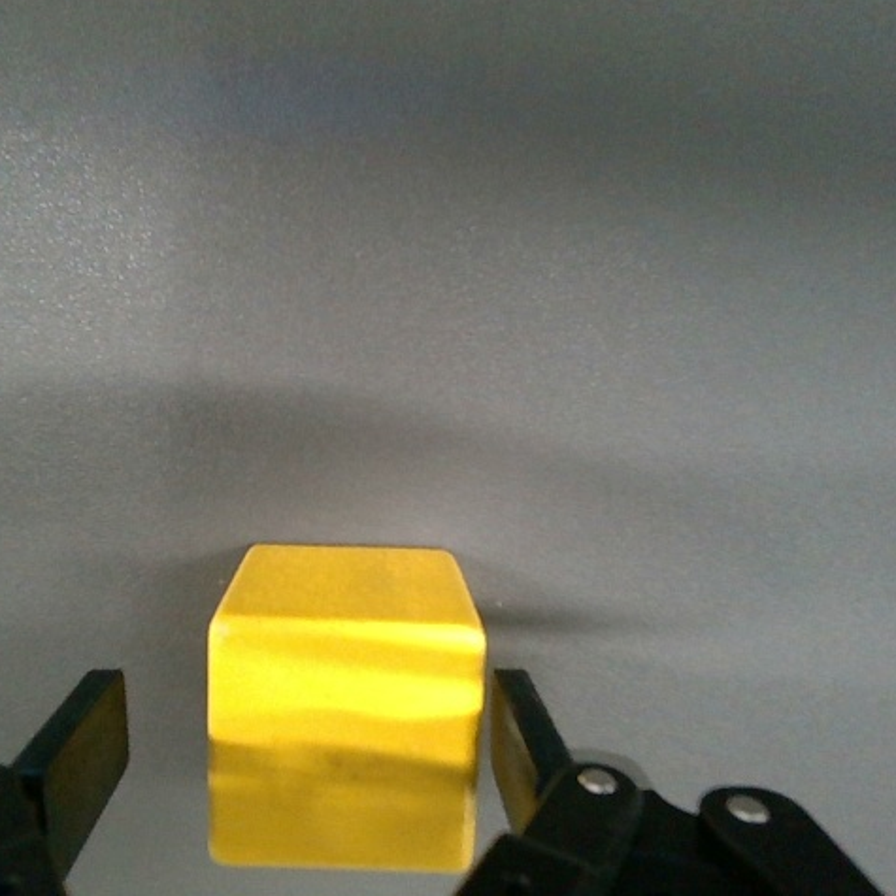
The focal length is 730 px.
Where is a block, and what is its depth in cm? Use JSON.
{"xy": [348, 680], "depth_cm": 12.7}
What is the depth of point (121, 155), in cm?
16.2
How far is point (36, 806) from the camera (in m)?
0.115
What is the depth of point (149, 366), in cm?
16.9
